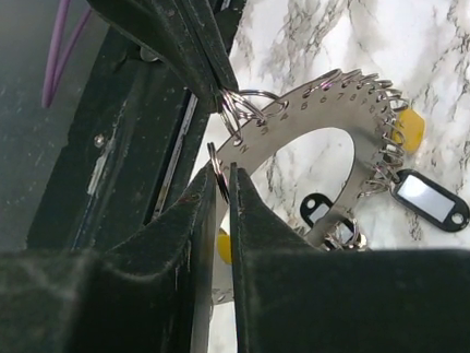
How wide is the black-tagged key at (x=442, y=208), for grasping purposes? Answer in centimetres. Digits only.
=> 2.1
